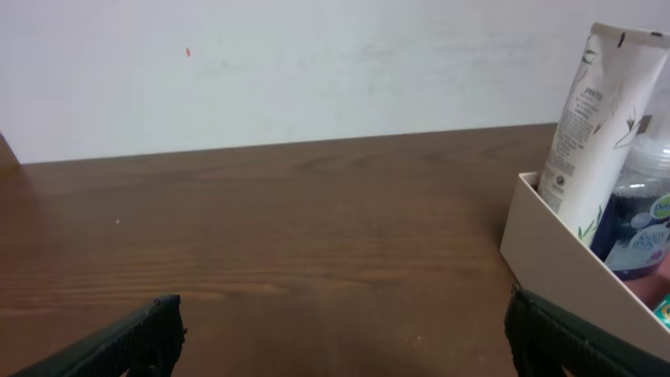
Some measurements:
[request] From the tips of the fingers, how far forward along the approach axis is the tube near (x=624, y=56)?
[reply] 6.1 in
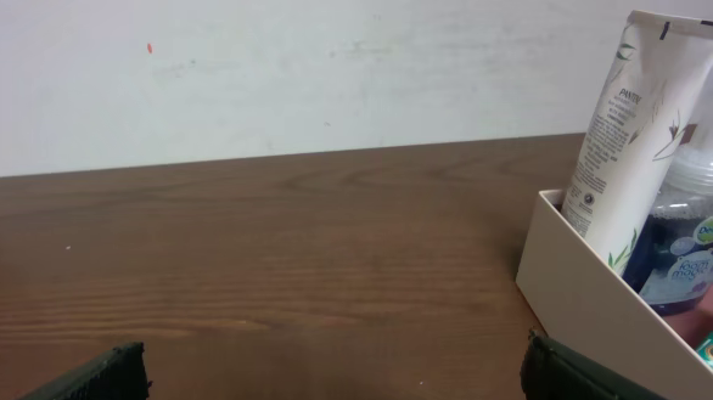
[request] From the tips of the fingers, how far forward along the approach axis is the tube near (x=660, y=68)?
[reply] 6.0 in
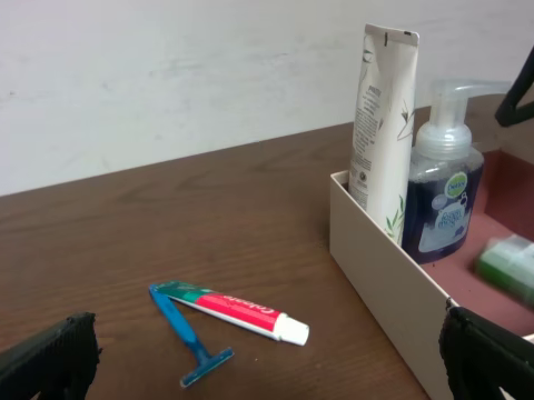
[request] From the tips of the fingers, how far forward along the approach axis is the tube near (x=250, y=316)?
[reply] 5.9 in
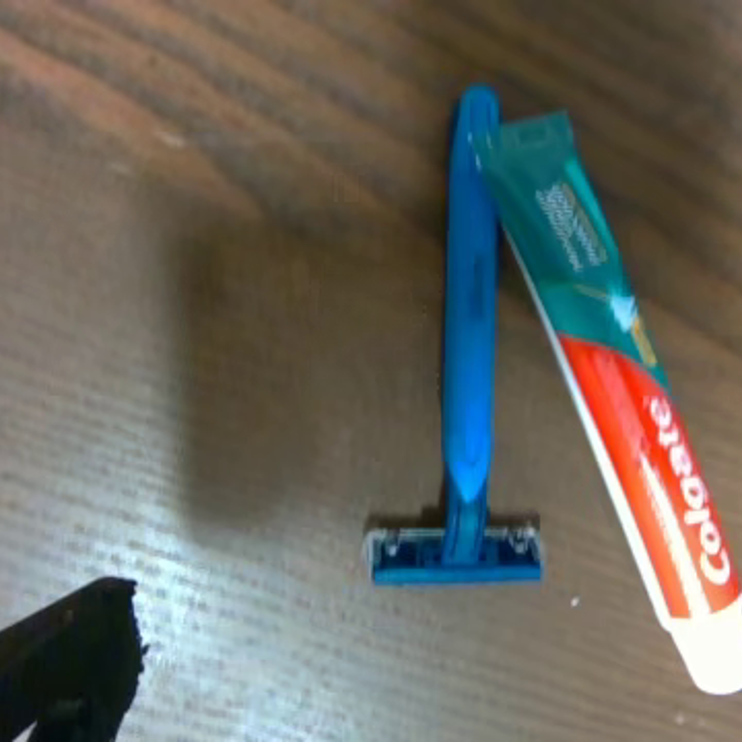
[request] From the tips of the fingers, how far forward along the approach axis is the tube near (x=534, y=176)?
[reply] 3.4 in
